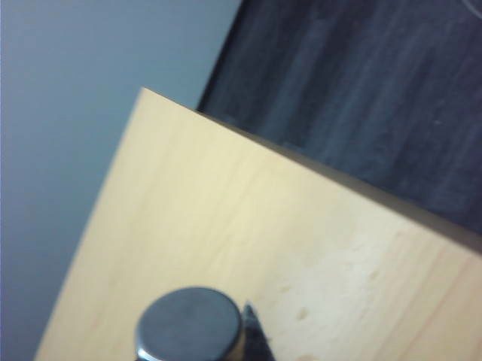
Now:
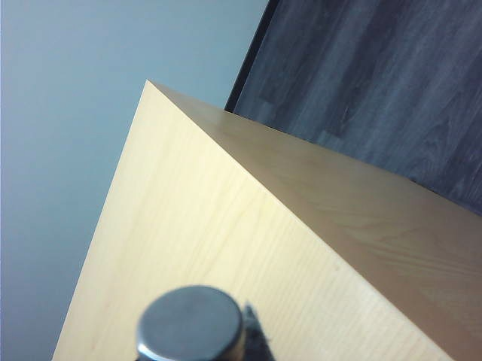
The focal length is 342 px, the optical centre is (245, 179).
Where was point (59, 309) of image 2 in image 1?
[18, 331]
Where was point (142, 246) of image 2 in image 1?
[154, 223]
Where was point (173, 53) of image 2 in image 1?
[141, 70]
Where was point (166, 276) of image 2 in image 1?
[185, 238]
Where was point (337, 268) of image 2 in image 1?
[333, 191]
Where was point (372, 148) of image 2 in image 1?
[329, 155]
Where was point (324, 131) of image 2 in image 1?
[286, 142]
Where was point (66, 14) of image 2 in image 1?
[36, 30]
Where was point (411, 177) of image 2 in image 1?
[364, 179]
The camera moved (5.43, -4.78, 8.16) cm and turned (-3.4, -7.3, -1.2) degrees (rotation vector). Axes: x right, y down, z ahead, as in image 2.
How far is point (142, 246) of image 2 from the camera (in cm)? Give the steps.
Same point in image 1: (154, 223)
Lens distortion: small
Corrected for the turn = (154, 223) rotated by (3.4, 7.3, 1.2) degrees = (199, 200)
Disparity in x = 199 − 142 = 57 px
Pixels from centre = 199 − 245 = -46 px
Depth = (focal length × move right − pixels from centre × move ahead) / disparity = (342 × 5.43 − (-46) × 8.16) / 57 = (1857.06 − (-375.36)) / 57 = 2232.42 / 57 = 39.2 cm
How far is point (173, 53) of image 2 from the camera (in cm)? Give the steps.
Same point in image 1: (141, 70)
Lens distortion: small
Corrected for the turn = (141, 70) rotated by (3.4, 7.3, 1.2) degrees = (188, 49)
Disparity in x = 188 − 173 = 15 px
Pixels from centre = 188 − 245 = -57 px
Depth = (focal length × move right − pixels from centre × move ahead) / disparity = (342 × 5.43 − (-57) × 8.16) / 15 = (1857.06 − (-465.12)) / 15 = 2322.18 / 15 = 154.8 cm
